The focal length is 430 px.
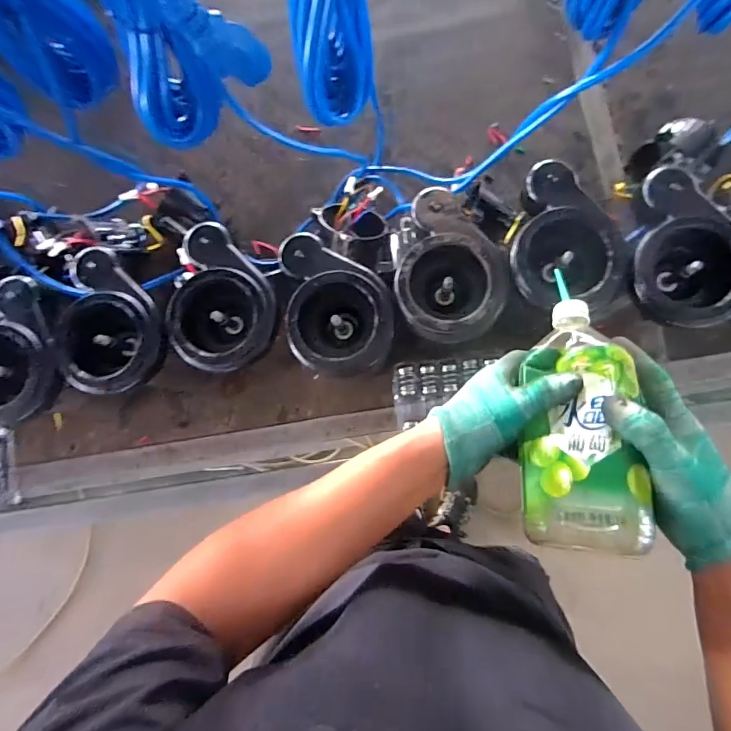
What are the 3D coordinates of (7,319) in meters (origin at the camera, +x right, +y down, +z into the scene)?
(-0.412, -0.054, 0.521)

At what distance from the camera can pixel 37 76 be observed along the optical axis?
34.8 cm

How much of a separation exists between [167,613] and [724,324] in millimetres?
752

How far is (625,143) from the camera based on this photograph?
0.62 m

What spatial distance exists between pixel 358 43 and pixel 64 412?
66.8 cm

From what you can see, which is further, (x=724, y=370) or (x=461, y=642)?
(x=724, y=370)

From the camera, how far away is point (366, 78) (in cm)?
33.5

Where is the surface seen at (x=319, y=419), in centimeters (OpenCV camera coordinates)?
(-6.5, 7.9, 64.2)

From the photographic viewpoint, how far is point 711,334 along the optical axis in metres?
0.60

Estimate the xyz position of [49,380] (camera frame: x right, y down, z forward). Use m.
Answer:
(-0.361, 0.016, 0.514)

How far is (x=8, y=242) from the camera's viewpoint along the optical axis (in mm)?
603

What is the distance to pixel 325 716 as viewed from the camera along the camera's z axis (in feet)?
0.67

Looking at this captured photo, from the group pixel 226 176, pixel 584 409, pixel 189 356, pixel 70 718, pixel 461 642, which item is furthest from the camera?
pixel 226 176

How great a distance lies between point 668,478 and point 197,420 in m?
0.59

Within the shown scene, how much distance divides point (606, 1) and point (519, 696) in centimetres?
48.6

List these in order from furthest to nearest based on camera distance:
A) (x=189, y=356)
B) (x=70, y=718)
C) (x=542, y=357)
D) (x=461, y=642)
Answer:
(x=189, y=356)
(x=542, y=357)
(x=461, y=642)
(x=70, y=718)

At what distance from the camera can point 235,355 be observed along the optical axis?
48.4cm

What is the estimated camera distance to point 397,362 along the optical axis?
63.7 cm

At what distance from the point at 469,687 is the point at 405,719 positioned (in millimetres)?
61

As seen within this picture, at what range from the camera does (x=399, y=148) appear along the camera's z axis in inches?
26.34

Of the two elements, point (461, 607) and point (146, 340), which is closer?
point (461, 607)

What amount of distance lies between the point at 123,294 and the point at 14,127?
173mm

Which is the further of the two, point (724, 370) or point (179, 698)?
point (724, 370)
